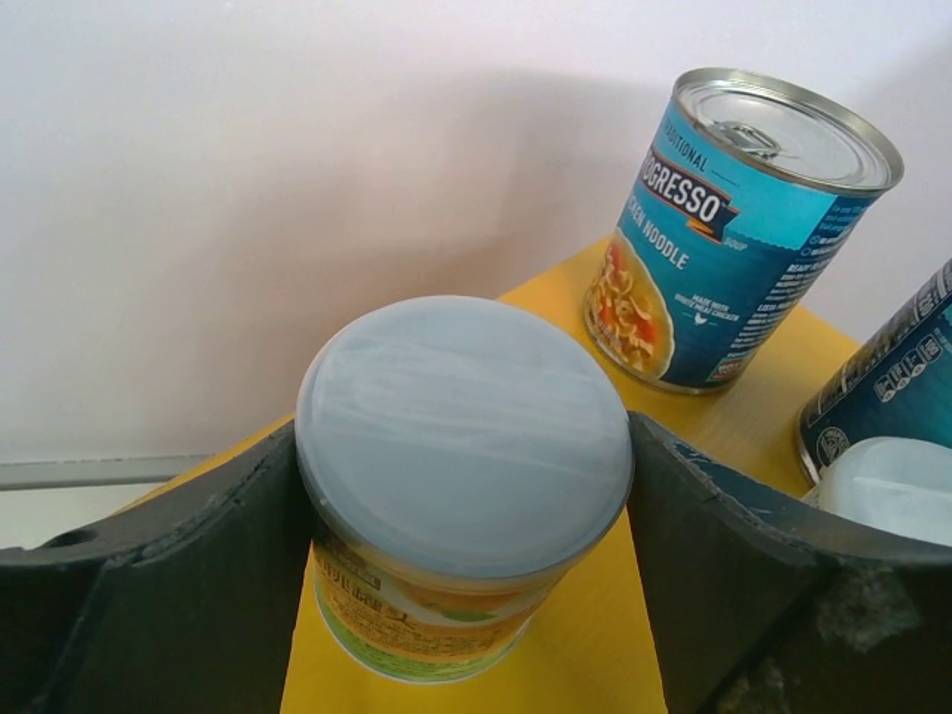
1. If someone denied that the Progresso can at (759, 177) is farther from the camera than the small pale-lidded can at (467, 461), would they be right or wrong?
Wrong
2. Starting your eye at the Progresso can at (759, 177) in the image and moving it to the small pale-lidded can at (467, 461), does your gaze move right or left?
Left
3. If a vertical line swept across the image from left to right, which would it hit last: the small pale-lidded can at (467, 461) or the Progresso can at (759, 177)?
The Progresso can
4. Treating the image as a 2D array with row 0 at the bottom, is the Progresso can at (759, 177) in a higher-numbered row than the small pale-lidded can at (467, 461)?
Yes
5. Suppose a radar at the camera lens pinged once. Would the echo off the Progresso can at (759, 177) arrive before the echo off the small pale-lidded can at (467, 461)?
No
